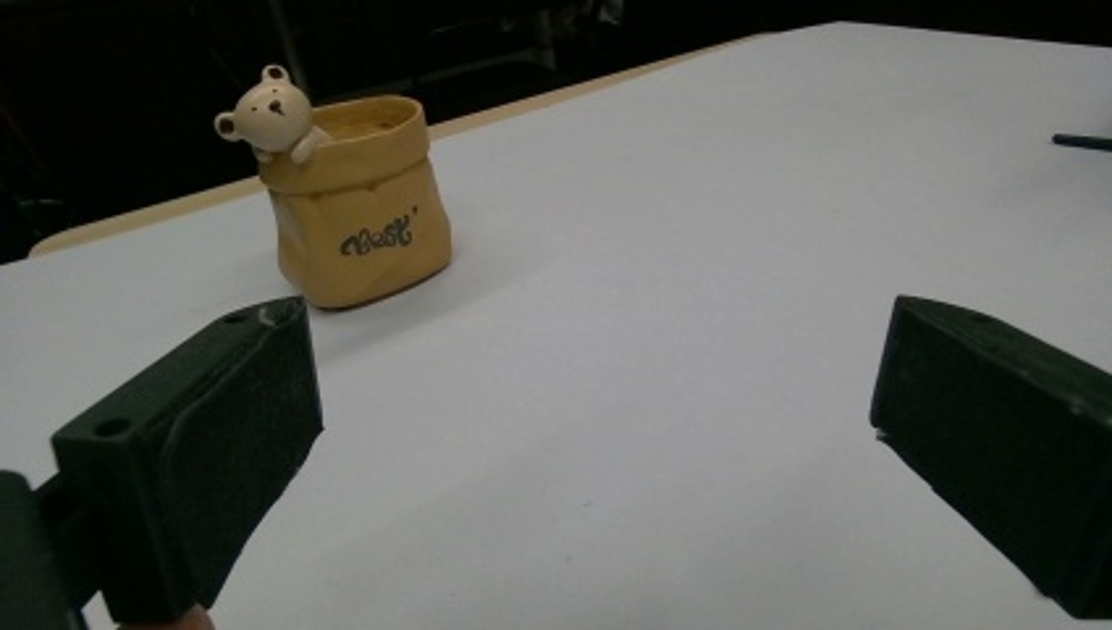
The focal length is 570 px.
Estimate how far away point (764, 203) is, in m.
0.318
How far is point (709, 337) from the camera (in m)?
0.231
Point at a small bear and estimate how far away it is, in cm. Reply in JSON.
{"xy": [271, 111], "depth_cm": 21.2}
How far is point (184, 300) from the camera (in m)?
0.294
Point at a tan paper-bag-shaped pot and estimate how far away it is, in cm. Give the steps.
Location: (355, 203)
Opposite edges: (274, 206), (427, 135)
Size in the image = √((427 - 274)² + (206 - 135)²) = 169 px
True size ≈ 7.2 cm
Distance = focal length × true size / size in the image = 570 × 7.2 / 169 = 24.3 cm
